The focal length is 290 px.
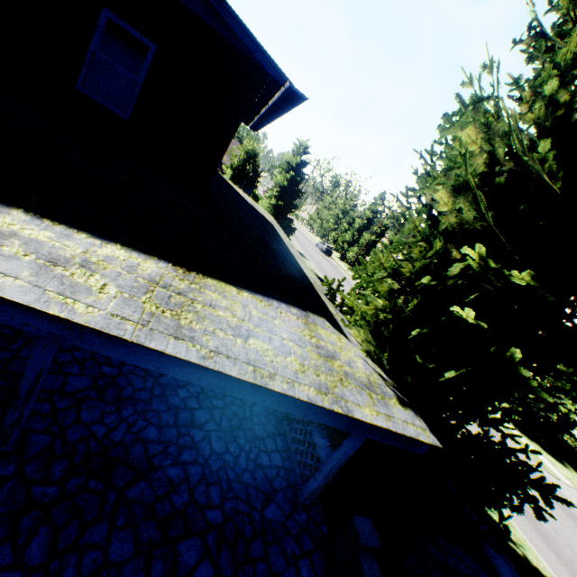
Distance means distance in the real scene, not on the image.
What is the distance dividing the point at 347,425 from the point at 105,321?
3.54m

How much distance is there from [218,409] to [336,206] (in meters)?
66.3

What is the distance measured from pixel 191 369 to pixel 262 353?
3.28ft

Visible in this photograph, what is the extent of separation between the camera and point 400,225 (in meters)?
6.91

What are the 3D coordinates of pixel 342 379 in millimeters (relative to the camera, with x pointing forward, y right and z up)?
(4676, 869, -1468)

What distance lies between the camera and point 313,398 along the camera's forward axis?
3930 millimetres

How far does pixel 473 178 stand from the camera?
18.0ft

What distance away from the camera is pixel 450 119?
16.6ft

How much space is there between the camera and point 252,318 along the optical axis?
4.48m

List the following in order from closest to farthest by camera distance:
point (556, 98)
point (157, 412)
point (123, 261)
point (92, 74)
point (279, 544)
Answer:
point (123, 261), point (556, 98), point (279, 544), point (157, 412), point (92, 74)

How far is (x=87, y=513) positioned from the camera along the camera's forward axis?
4.00 metres

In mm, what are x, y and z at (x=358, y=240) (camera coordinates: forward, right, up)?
(53594, 12980, 8960)

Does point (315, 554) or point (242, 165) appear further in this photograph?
point (242, 165)

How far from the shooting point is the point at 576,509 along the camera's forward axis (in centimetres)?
1437

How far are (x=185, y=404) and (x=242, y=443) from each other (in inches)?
60.8

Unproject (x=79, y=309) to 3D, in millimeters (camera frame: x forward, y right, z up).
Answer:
(2896, -2095, -213)

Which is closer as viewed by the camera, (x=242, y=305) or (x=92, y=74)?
(x=242, y=305)

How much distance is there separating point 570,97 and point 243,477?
834cm

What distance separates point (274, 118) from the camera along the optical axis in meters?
9.86

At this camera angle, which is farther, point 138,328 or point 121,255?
point 121,255

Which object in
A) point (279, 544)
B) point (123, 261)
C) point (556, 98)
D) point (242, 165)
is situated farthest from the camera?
point (242, 165)

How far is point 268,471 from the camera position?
6215 mm

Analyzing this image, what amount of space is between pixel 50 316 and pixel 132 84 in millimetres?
15874
